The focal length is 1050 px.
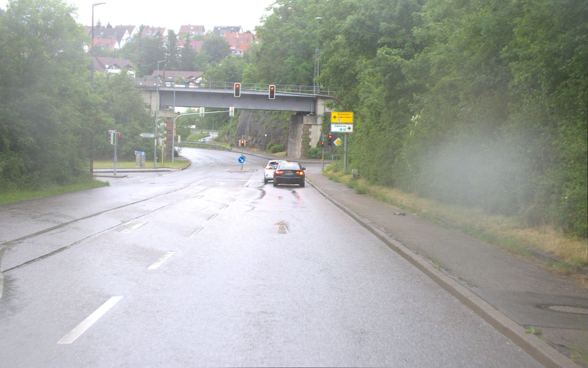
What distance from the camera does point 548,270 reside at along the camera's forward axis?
49.9 ft

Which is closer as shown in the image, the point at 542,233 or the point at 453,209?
the point at 542,233

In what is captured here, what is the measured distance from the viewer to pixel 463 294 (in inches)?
463

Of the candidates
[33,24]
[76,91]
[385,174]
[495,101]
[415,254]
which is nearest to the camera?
[415,254]

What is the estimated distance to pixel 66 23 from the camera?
1719 inches

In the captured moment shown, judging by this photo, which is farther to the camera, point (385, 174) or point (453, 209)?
point (385, 174)

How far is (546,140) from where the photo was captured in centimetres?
2068

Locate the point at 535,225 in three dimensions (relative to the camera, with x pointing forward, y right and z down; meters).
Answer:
(21.72, 5.03, 0.93)

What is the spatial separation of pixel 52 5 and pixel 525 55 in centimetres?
2485

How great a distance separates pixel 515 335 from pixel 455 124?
2604 centimetres

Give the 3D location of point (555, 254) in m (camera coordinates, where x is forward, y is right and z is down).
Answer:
(17.40, 4.36, 1.22)

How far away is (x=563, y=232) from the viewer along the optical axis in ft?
62.2

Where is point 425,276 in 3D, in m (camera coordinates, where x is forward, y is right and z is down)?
(13.89, 1.76, 1.26)

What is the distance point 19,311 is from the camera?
10.3 metres

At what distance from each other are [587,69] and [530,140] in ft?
6.19

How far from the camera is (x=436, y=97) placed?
39051mm

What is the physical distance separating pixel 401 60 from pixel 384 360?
3292 cm

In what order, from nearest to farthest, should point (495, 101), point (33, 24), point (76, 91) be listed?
point (495, 101) → point (33, 24) → point (76, 91)

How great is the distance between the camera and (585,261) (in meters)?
15.3

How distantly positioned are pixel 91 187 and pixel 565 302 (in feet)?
131

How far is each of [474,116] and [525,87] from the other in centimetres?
301

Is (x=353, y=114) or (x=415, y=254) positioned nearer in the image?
(x=415, y=254)

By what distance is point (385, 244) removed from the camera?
62.1 ft
